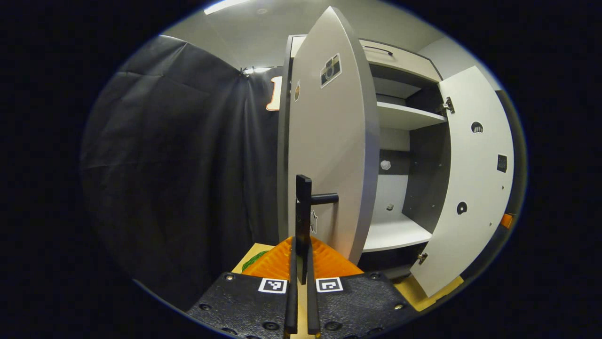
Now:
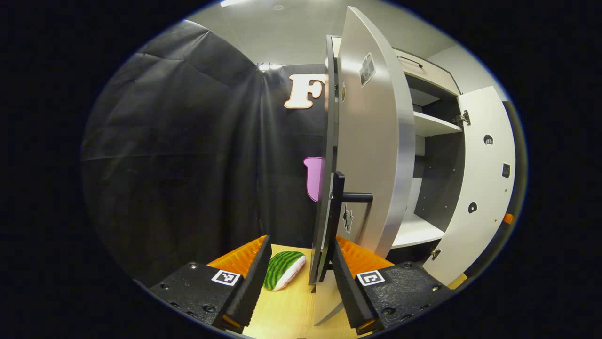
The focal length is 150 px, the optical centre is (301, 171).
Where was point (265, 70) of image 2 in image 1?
[249, 75]
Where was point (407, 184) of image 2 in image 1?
moved
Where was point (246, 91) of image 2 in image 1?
[229, 97]
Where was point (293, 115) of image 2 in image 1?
[275, 117]
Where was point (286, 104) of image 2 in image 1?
[267, 107]
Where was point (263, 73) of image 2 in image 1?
[247, 77]
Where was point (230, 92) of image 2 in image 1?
[211, 100]
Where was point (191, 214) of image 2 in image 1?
[178, 214]
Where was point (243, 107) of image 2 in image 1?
[226, 113]
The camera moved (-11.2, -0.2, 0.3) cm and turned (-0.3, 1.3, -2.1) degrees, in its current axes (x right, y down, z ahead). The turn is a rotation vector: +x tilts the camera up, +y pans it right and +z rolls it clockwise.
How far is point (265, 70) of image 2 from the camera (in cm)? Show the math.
In image 1: (249, 75)
Lens distortion: too large to triangulate
Estimated depth ≈ 80.9 cm
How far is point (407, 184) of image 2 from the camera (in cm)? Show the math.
In image 1: it moved, so can't triangulate
Estimated depth ≈ 8.3 cm
